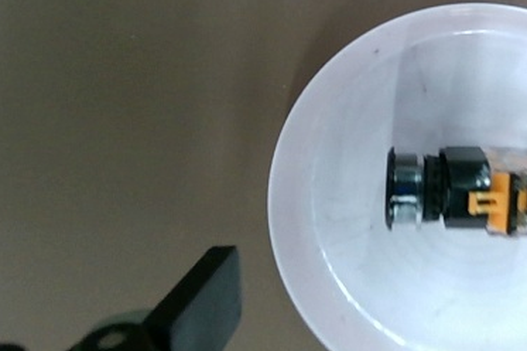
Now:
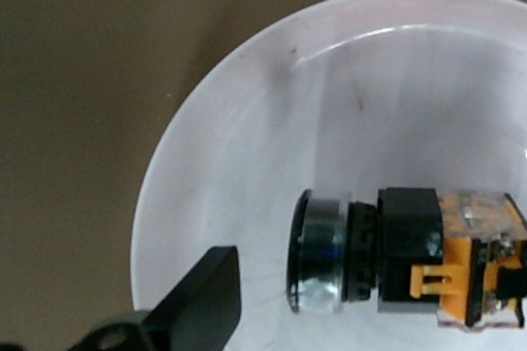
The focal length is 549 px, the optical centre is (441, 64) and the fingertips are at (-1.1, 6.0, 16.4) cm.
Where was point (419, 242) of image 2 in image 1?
[473, 177]
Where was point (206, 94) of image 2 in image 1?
[317, 85]
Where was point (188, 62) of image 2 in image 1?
[298, 61]
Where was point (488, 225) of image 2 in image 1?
[520, 166]
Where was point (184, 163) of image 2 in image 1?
[302, 135]
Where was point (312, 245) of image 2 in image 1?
[401, 183]
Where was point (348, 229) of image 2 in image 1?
[424, 172]
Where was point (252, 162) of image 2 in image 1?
[348, 131]
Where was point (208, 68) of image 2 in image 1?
[317, 67]
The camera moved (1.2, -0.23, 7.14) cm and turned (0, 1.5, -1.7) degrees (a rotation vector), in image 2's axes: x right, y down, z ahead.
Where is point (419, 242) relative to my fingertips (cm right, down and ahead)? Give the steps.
In image 1: (473, 177)
Lens distortion: small
Without the rotation = (473, 177) rotated by (0, -1.5, 1.7) degrees = (455, 178)
Disparity in y = 178 - 242 = -64 px
Pixels from centre = 178 - 64 = 114 px
Depth = (focal length · move down - pixels from centre · move ahead) / disparity = (549 · (-0.23) - 114 · 7.14) / (-64) = (-126.27 - 813.96) / (-64) = -940.23 / (-64) = 14.7 cm
Right of the camera = (x - centre x) · depth / focal length = (419 - 441) · 14.7 / 549 = -0.6 cm
Down from the camera = (y - centre y) · depth / focal length = (242 - 64) · 14.7 / 549 = 4.8 cm
From the fingertips = (right, down, depth) - fingertips = (-0.6, 4.8, 14.7) - (-1.1, 6.0, 16.4) = (0.5, -1.2, -1.7) cm
If I closed now, would that point be between the fingertips? maybe
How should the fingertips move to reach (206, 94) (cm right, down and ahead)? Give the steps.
In image 1: (317, 85)
Lens distortion: small
Without the rotation = (317, 85) rotated by (0, -1.5, 1.7) degrees = (301, 81)
Disparity in x = 301 - 206 = 95 px
Pixels from centre = 301 - 441 = -140 px
Depth = (focal length · move right - pixels from centre · move ahead) / disparity = (549 · 1.2 - (-140) · 7.14) / 95 = (658.8 - (-999.6)) / 95 = 1658.4 / 95 = 17.5 cm
Right of the camera = (x - centre x) · depth / focal length = (206 - 441) · 17.5 / 549 = -7.5 cm
Down from the camera = (y - centre y) · depth / focal length = (94 - 64) · 17.5 / 549 = 1.0 cm
From the fingertips = (right, down, depth) - fingertips = (-7.5, 1.0, 17.5) - (-1.1, 6.0, 16.4) = (-6.4, -5.0, 1.1) cm
If I closed now, would that point be between the fingertips? no
